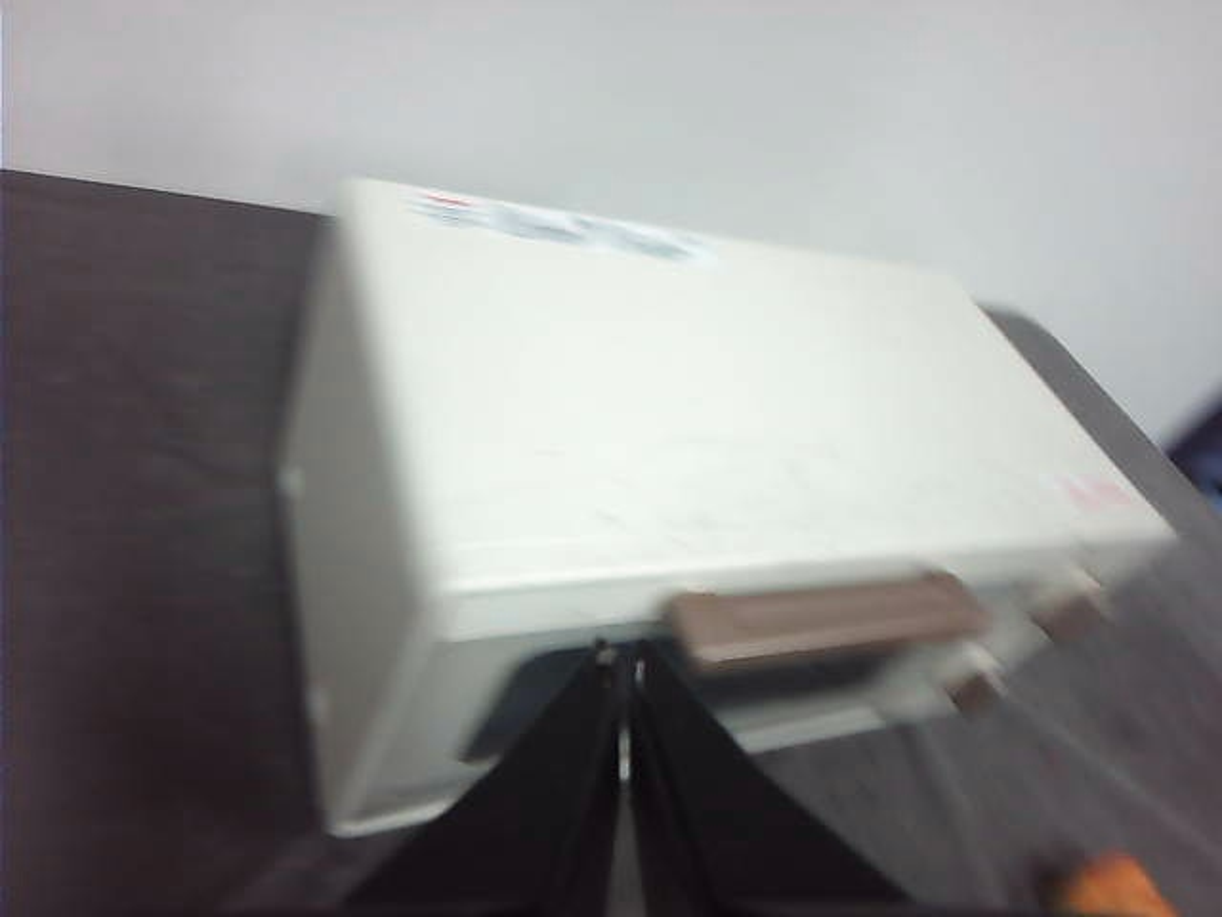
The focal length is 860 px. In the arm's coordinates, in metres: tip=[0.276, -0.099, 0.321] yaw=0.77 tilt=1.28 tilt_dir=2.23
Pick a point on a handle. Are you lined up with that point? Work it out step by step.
Handle: at (825, 623)
Where the gripper would land if it went straight down: below the picture
Offset right in the picture ≈ 0.107 m
Offset up in the picture ≈ 0.120 m
Picture right, in the arm's axes = (cos(yaw), sin(yaw)) = (cos(0.77), sin(0.77)) = (0.718, 0.696)
Picture up, in the arm's axes = (-sin(yaw), cos(yaw)) = (-0.696, 0.718)
Move = offset right × picture right + offset up × picture up = 0.107 × (0.718, 0.696) + 0.120 × (-0.696, 0.718) = (-0.007, 0.161) m
New position = tip + move = (0.276, -0.099) + (-0.007, 0.161) = (0.269, 0.062) m
Length of the move = √((-0.007)² + 0.161²) = 0.161 m
Lined up (within 0.02 m)? 0.161 ≥ 0.02, so no
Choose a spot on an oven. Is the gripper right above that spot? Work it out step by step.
Oven: at (669, 461)
Where the gripper would land if it went straight down: below the picture
Offset right in the picture ≈ 0.045 m
Offset up in the picture ≈ 0.163 m
Picture right, in the arm's axes = (cos(yaw), sin(yaw)) = (cos(0.77), sin(0.77)) = (0.718, 0.696)
Picture up, in the arm's axes = (-sin(yaw), cos(yaw)) = (-0.696, 0.718)
Move = offset right × picture right + offset up × picture up = 0.045 × (0.718, 0.696) + 0.163 × (-0.696, 0.718) = (-0.081, 0.148) m
New position = tip + move = (0.276, -0.099) + (-0.081, 0.148) = (0.195, 0.049) m
Length of the move = √((-0.081)² + 0.148²) = 0.169 m
Lined up (within 0.02 m)? 0.169 ≥ 0.02, so no
